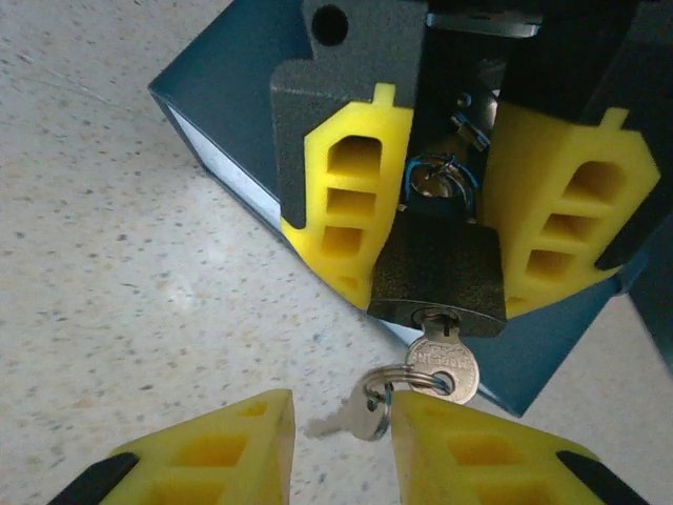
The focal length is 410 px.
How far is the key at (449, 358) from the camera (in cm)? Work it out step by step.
True size ~ 1.5 cm
Edges: (410, 347), (477, 367)
Apparent size = sqrt((477 - 410)**2 + (367 - 347)**2) = 70 px
Depth = focal length * true size / apparent size = 410 * 1.5 / 70 = 8.8 cm
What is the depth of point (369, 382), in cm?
9.3
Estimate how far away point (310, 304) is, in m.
0.24
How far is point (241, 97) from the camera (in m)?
0.13
